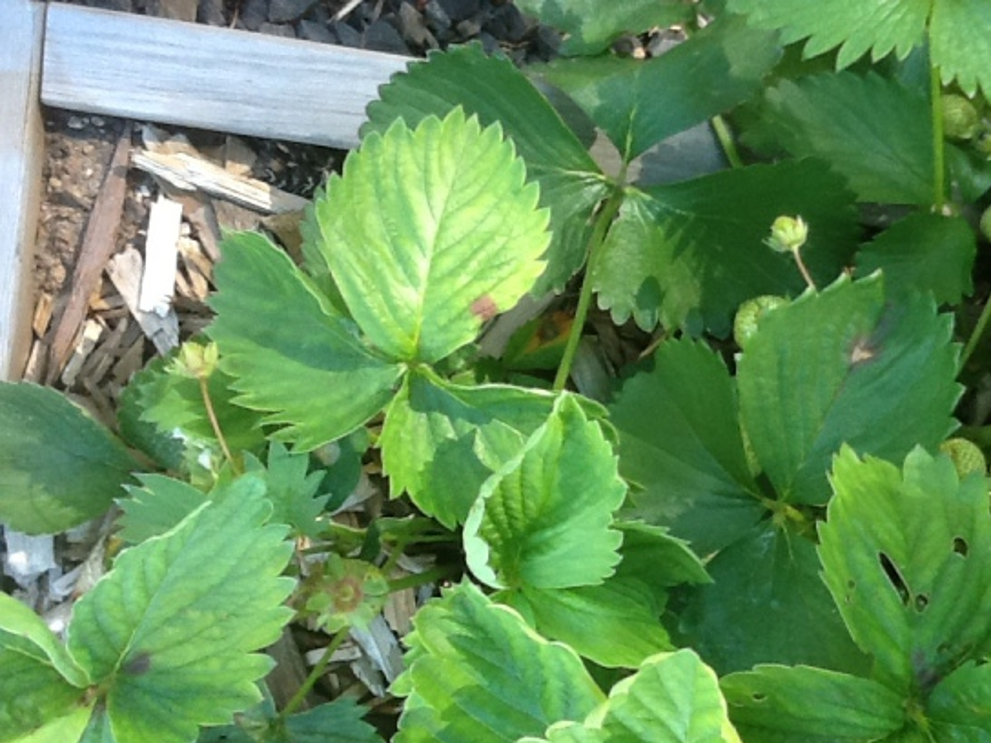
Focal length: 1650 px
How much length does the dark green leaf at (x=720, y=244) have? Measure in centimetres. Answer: About 9.1 centimeters.
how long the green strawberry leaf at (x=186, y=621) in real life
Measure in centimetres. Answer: About 8.1 centimeters.
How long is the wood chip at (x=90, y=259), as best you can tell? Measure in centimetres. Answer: About 9.3 centimeters.
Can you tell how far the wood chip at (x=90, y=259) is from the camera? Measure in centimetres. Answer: About 58.5 centimeters.
